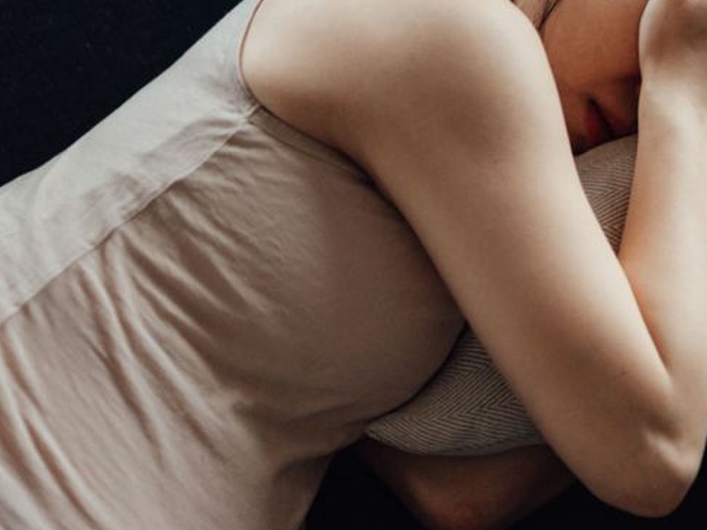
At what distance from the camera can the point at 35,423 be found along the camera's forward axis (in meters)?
0.91

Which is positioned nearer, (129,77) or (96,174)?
(96,174)

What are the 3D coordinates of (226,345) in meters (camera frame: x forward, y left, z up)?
(0.92, 0.08, -0.05)

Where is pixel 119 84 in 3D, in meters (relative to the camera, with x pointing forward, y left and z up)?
(1.19, 0.18, 0.14)

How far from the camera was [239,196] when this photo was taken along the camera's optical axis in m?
0.90

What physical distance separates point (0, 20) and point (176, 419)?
39cm

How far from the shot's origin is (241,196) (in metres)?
0.90

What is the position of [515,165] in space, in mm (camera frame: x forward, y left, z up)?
(836, -95, 58)

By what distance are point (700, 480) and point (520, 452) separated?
0.48ft

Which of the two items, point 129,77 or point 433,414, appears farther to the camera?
point 129,77

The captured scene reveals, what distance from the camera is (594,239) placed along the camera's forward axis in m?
0.84

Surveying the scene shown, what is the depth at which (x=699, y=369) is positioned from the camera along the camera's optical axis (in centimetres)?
86

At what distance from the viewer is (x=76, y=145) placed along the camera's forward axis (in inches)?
39.2

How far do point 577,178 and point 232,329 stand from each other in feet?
0.77

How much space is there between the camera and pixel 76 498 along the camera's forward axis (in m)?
0.90

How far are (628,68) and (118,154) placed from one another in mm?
333

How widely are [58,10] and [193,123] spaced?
297 mm

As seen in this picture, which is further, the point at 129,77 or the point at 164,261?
the point at 129,77

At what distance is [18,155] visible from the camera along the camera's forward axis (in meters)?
1.17

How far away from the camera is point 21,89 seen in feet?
3.81
